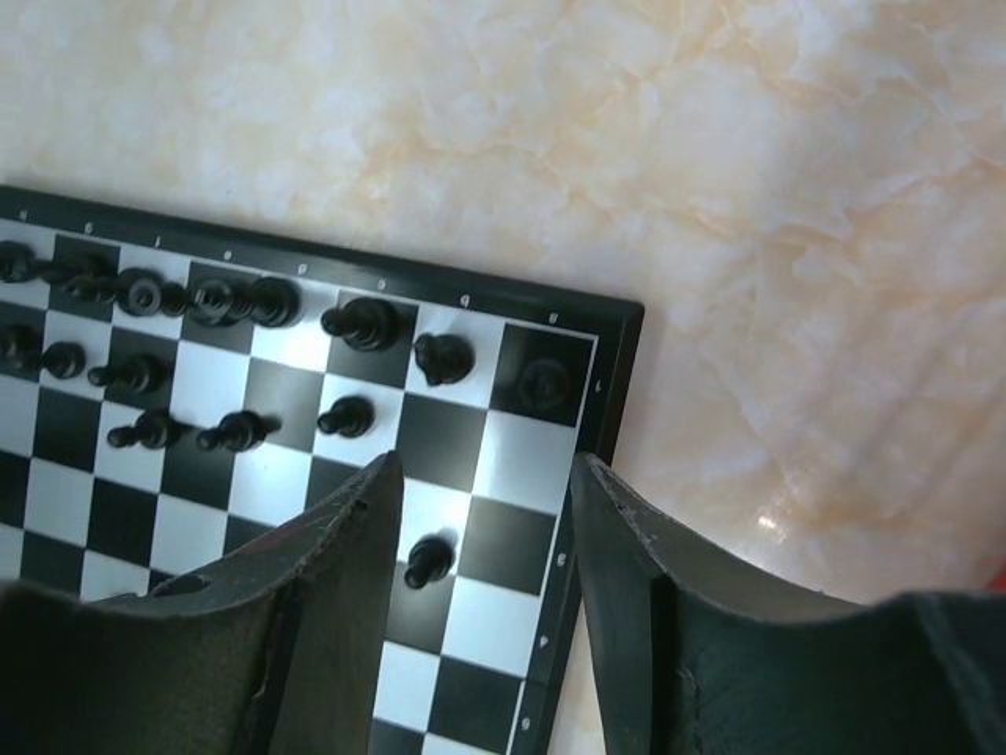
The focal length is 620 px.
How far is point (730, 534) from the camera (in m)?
0.224
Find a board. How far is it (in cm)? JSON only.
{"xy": [102, 519], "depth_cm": 25.4}
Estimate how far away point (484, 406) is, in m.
0.220
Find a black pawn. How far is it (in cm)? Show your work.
Position in the image: (351, 416)
Opposite edges: (345, 397), (345, 436)
Size in the image = 436 − 397 = 39 px
True size ≈ 1.4 cm
Depth = focal length × true size ÷ size in the image = 620 × 1.4 ÷ 39 = 22.3 cm
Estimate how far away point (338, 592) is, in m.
0.086
